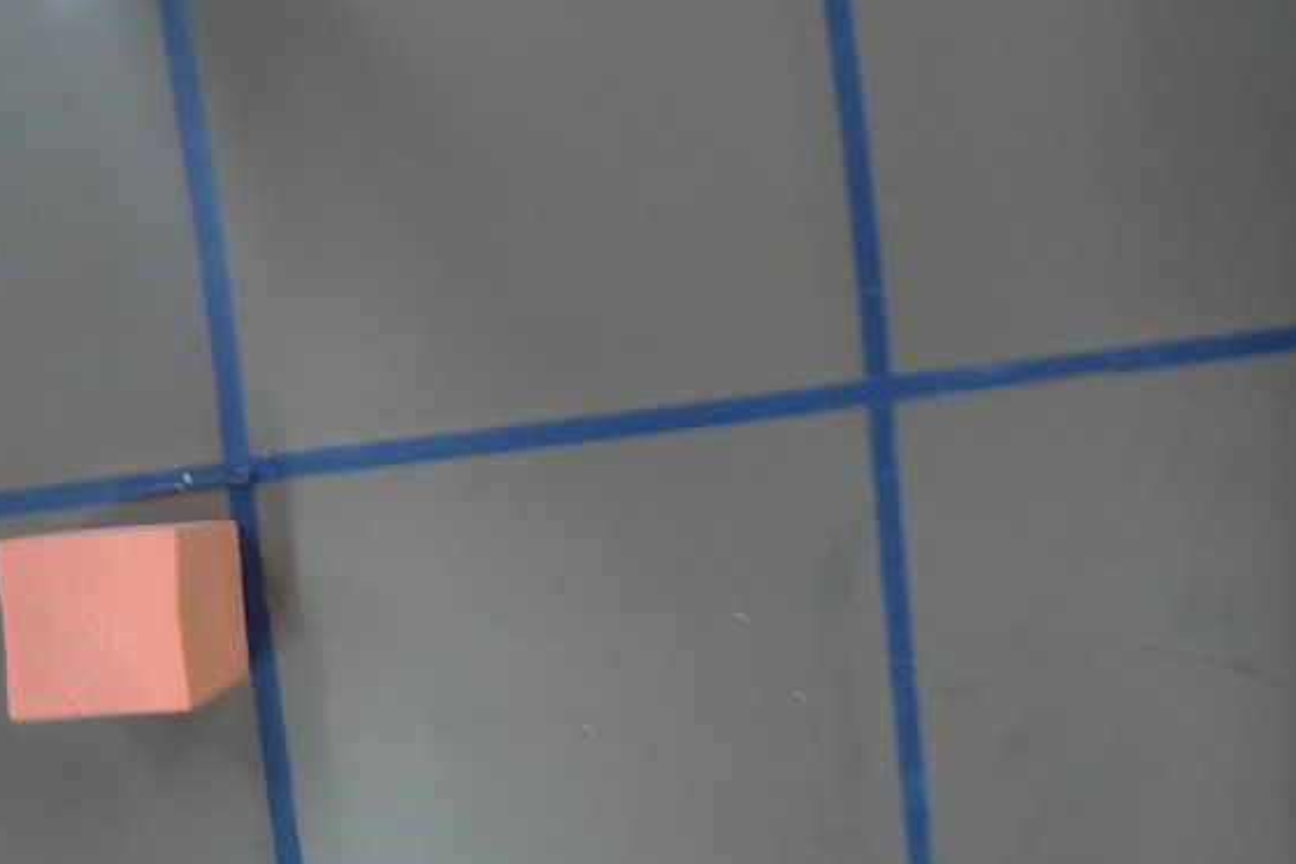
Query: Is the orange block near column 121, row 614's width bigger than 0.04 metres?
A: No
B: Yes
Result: B: Yes
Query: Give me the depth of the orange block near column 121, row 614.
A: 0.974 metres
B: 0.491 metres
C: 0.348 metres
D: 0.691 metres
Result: C: 0.348 metres
